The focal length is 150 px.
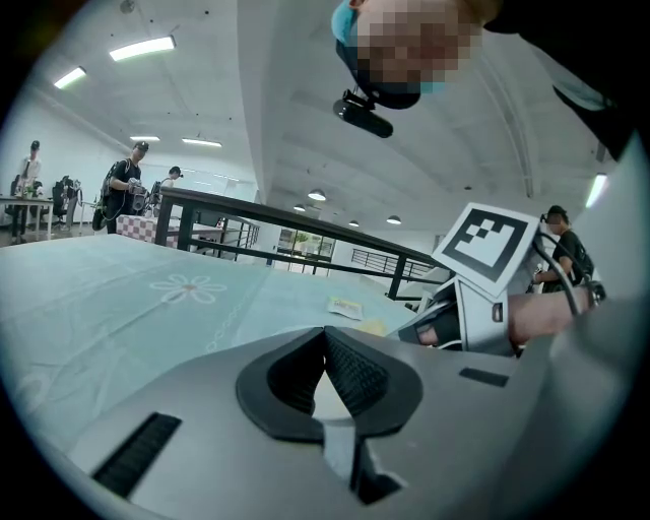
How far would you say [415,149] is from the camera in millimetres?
2937

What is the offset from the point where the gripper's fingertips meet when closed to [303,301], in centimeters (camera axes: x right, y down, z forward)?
(-5.5, 5.9, 25.8)

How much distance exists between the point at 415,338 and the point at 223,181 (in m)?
5.775

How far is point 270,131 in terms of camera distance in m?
2.205

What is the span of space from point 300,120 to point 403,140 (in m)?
2.433

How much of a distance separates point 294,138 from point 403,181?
3.643 m

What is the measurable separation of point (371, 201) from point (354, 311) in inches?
263.42

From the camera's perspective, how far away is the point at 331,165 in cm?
452.6

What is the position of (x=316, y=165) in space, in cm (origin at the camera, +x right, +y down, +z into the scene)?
(-19.0, -302.2, 467.1)

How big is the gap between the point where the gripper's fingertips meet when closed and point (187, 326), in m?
0.204

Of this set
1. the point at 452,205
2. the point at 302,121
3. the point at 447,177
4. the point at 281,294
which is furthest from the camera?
the point at 452,205

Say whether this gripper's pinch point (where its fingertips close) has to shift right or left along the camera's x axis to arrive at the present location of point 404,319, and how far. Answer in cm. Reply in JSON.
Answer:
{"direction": "right", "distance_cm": 21.8}

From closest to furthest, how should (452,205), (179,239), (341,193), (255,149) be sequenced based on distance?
(179,239) → (255,149) → (452,205) → (341,193)

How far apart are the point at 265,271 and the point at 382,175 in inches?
205.38

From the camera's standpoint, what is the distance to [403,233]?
6.112 meters

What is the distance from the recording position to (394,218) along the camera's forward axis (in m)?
5.167

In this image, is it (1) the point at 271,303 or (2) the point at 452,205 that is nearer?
(1) the point at 271,303

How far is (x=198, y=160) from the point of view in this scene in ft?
11.875

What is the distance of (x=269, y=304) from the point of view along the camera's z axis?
0.307m

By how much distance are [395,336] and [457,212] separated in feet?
19.156

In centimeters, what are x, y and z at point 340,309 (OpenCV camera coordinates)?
(4.5, 12.9, 35.4)

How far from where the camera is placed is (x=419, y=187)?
4.460 m

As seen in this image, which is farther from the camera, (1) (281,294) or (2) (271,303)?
(1) (281,294)

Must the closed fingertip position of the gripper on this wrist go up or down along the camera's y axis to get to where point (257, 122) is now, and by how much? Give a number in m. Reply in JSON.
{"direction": "up", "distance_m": 1.676}

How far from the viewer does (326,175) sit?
5.216m

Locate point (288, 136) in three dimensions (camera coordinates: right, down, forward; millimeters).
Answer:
(-892, -3218, 3481)

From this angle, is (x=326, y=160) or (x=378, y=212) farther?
(x=378, y=212)
